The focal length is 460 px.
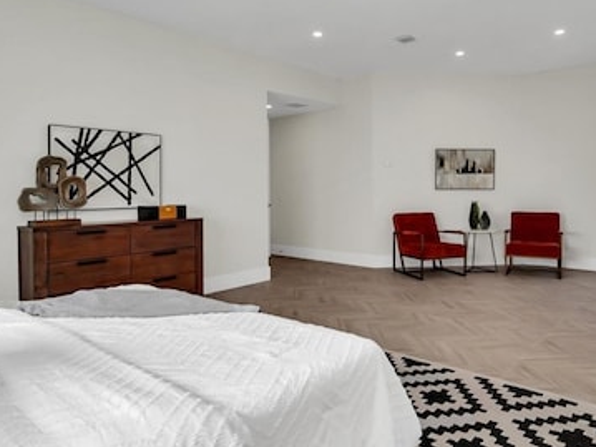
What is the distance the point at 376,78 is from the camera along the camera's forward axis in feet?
21.2

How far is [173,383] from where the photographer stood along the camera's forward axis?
1.46 metres

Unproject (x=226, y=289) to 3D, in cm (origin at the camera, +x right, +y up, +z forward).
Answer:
(-77, -72, 553)

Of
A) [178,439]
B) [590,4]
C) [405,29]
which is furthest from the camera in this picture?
[405,29]

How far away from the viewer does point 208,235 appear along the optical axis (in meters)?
5.36

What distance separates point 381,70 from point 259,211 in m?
2.64

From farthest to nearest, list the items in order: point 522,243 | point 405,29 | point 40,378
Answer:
1. point 522,243
2. point 405,29
3. point 40,378

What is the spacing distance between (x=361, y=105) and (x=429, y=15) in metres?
2.49

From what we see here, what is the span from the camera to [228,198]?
5.51m

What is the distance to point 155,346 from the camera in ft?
5.89

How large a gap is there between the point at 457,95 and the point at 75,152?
4.92 m

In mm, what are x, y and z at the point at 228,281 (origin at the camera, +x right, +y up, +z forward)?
(-754, -635, 5558)

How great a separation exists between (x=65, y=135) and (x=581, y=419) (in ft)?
14.2

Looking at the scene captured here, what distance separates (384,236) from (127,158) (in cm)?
360

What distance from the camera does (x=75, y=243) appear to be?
13.2ft

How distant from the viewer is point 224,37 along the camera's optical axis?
5072mm

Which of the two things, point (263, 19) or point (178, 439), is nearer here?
point (178, 439)

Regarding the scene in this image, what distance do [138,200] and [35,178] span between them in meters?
0.90

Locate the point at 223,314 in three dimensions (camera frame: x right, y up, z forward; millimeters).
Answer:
(-319, -400, 2216)

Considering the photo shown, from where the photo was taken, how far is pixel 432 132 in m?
6.52

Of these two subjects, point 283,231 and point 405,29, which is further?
point 283,231

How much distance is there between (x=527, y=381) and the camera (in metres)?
2.77
